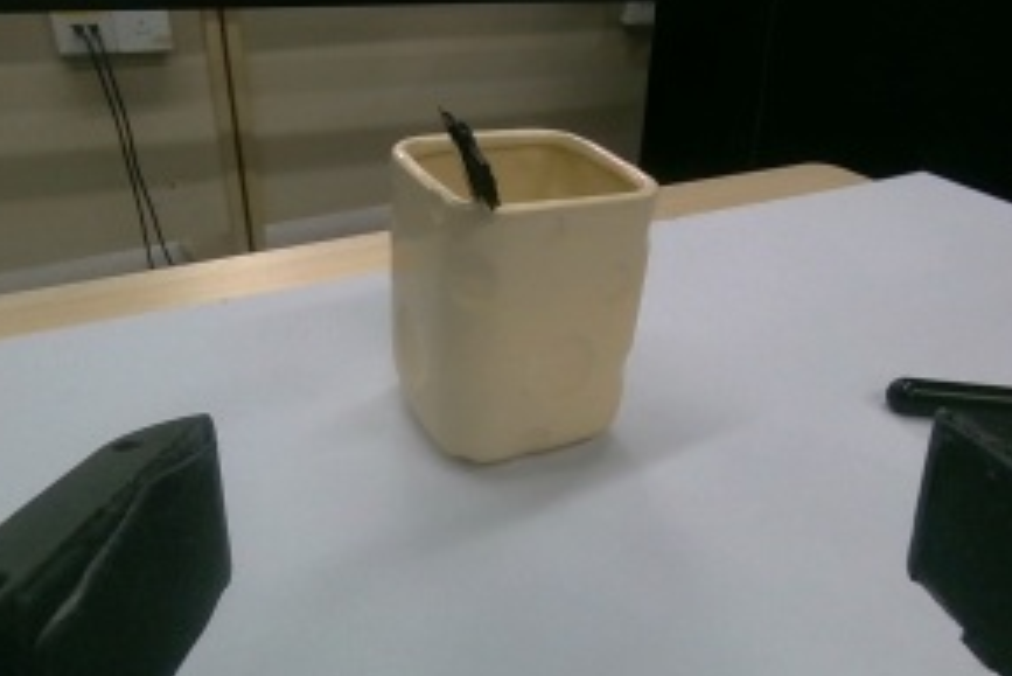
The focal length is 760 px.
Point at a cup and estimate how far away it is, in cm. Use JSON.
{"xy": [516, 278], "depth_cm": 25.1}
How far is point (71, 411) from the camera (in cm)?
31.7
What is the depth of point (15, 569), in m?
0.061
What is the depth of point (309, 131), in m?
1.481
